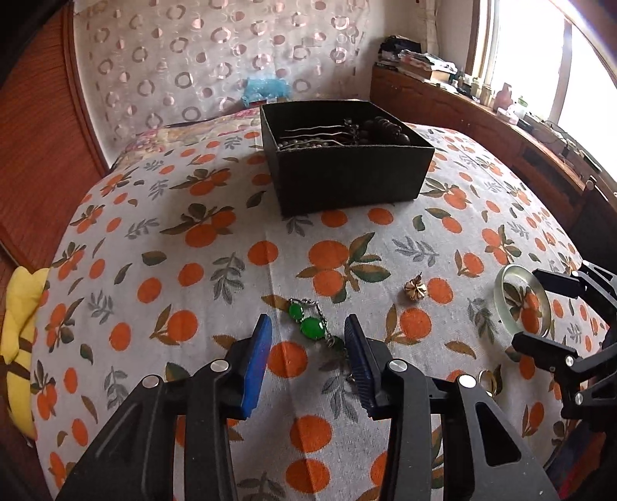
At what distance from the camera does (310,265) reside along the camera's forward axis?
0.507 ft

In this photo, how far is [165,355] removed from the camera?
0.373 ft

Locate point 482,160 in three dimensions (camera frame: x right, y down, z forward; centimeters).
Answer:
(28.7, -16.8, 28.5)

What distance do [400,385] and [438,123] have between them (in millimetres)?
1741

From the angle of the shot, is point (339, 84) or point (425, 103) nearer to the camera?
point (425, 103)

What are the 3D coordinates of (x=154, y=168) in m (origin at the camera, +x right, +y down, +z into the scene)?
(-0.197, -0.120, 0.240)

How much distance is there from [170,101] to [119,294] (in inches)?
78.40

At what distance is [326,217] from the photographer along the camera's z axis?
182mm

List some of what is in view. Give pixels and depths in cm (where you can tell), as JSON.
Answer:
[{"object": "patterned curtain", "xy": [216, 58]}, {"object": "wooden cabinet", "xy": [482, 127], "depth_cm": 91.4}, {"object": "black box", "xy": [343, 153], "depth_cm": 14.6}, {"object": "yellow cushion", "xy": [19, 339]}, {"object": "green-stone bracelet", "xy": [312, 326]}]

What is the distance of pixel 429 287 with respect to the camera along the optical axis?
14.5 cm

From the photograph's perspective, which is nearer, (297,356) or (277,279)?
(297,356)

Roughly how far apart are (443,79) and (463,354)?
6.271 ft

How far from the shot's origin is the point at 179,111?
1419 mm

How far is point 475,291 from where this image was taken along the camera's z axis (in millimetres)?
142

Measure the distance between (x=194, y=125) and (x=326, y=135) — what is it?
119.3 centimetres

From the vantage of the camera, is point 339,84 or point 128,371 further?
point 339,84

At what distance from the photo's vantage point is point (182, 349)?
0.12 metres

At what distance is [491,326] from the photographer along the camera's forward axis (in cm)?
12.5
